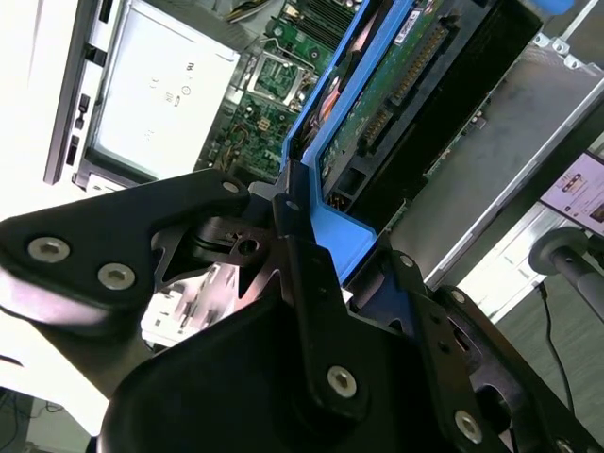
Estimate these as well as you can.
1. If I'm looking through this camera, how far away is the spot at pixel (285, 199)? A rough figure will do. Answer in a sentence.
I'd estimate 5 inches.
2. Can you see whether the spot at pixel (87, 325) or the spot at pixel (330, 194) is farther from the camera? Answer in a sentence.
The spot at pixel (330, 194) is deeper.
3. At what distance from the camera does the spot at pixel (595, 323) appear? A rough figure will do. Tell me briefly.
Looks like 71 inches.
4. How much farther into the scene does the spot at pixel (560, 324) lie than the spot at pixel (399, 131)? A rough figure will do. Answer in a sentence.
Depth difference is 66 inches.
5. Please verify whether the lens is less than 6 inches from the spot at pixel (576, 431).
yes
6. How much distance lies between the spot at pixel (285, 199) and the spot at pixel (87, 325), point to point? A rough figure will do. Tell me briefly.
About 3 inches apart.
